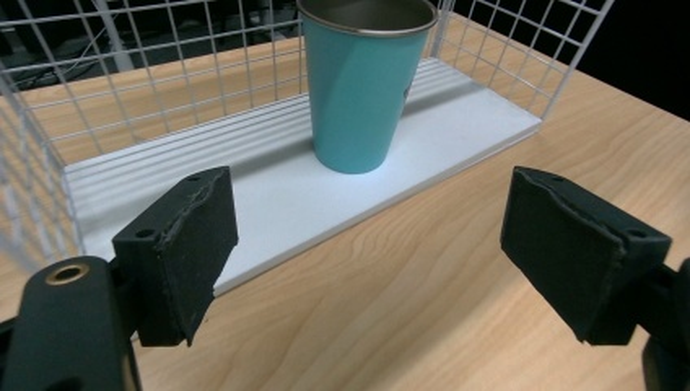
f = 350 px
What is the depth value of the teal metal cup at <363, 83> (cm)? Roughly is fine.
22

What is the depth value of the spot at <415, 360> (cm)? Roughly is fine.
20

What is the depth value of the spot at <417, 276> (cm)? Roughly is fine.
23

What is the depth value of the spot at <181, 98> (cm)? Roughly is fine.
35

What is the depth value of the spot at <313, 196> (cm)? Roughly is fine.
26

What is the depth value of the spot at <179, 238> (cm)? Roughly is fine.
7

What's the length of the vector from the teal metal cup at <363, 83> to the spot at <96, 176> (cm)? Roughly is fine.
20

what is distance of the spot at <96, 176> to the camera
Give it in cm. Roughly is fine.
25

